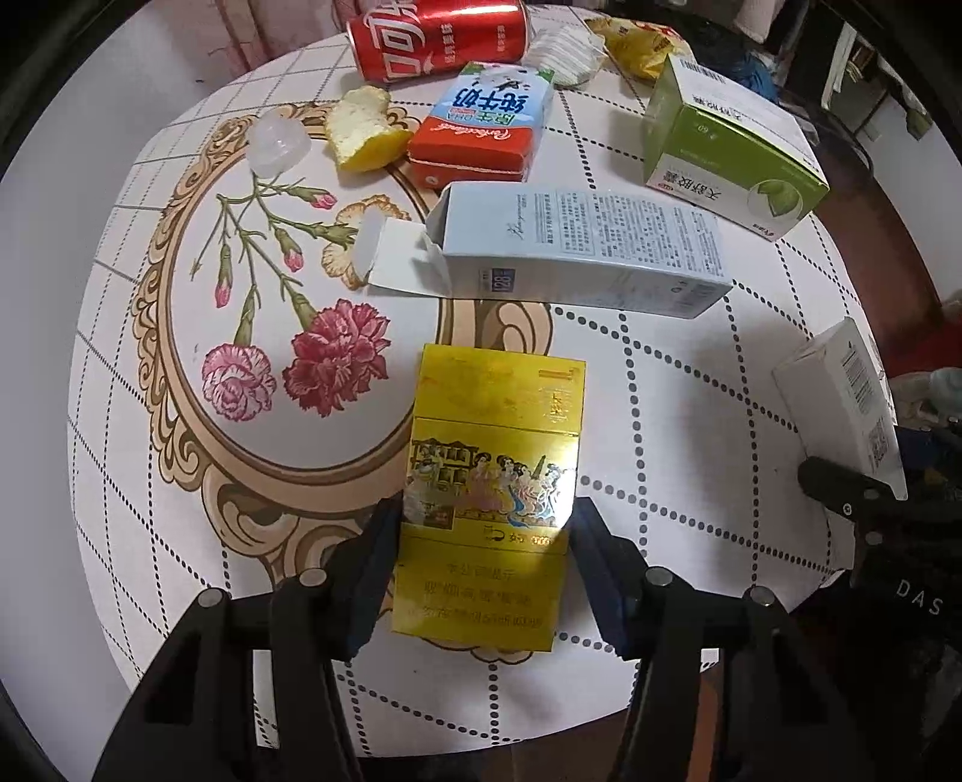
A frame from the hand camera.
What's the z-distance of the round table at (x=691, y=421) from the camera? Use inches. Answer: 4.8 in.
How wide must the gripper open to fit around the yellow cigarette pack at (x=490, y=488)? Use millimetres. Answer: 47 mm.
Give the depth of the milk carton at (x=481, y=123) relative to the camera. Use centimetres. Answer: 11.8 cm.
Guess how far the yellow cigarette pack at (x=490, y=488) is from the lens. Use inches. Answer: 3.9 in.
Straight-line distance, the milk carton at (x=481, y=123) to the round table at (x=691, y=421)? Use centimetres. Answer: 14.5 cm.
